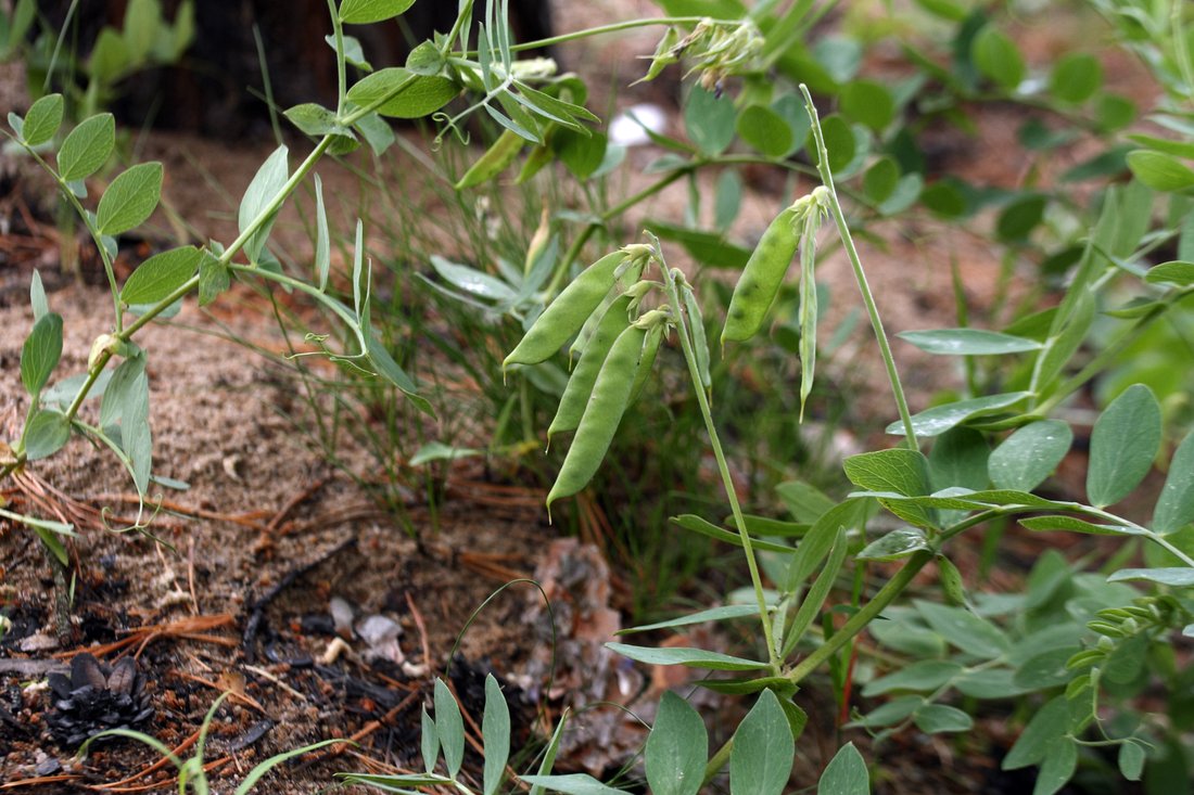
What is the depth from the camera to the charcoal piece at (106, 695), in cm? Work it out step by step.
Edge pixels: (48, 714), (153, 713)
Actual size across the view ~ 2.7 cm
Size in pixels = sqrt((153 - 48)**2 + (714 - 713)**2) = 105 px
Focal length ~ 3060 px
Depth = focal length * actual size / size in pixels = 3060 * 2.7 / 105 = 78.7 cm
